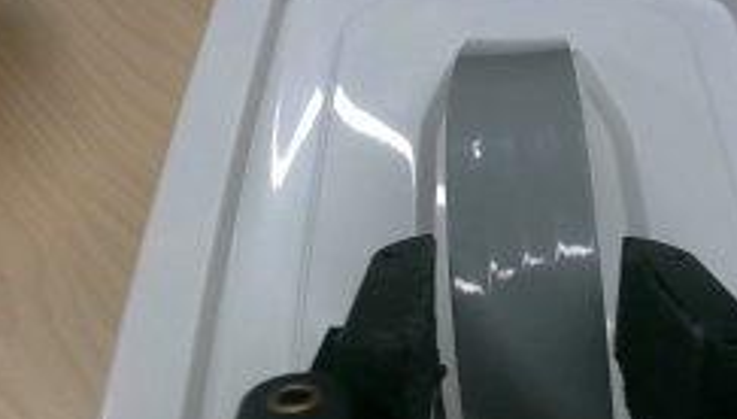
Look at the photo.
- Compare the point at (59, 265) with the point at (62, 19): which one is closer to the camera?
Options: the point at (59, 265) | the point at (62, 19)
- the point at (59, 265)
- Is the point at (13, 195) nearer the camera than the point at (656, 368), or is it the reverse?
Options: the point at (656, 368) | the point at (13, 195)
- the point at (656, 368)
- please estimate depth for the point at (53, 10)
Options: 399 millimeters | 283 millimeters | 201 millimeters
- 399 millimeters
